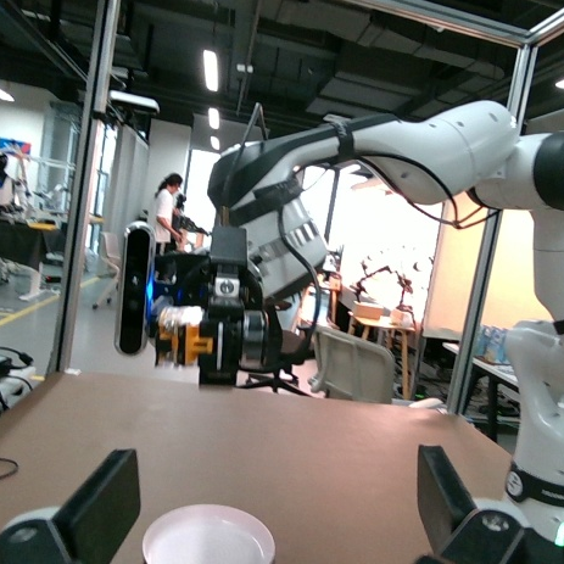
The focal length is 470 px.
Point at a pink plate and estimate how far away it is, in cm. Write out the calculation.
Position in the image: (210, 537)
Edges: (145, 534), (271, 534)
Span in pixels = 271 - 145 = 126 px
True span ≈ 19.0 cm
Distance = focal length · true span / span in pixels = 470 · 19.0 / 126 = 70.9 cm
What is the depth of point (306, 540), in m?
0.76
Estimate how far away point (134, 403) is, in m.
1.21
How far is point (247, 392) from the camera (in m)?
1.44
